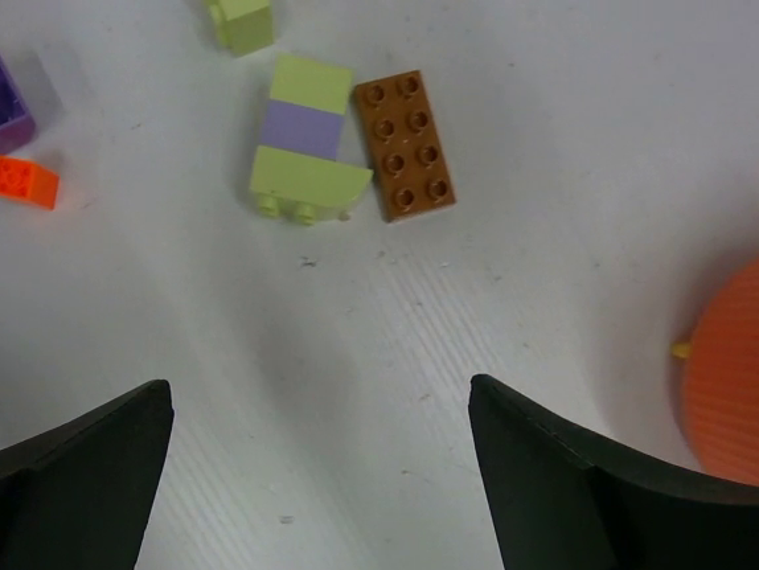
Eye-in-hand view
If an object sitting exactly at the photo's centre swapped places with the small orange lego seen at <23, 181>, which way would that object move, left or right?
left

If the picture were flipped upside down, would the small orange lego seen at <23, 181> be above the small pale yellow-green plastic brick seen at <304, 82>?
yes

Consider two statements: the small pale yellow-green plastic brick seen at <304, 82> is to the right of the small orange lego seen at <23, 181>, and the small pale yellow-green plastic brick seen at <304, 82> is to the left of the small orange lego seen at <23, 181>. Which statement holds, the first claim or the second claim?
the first claim

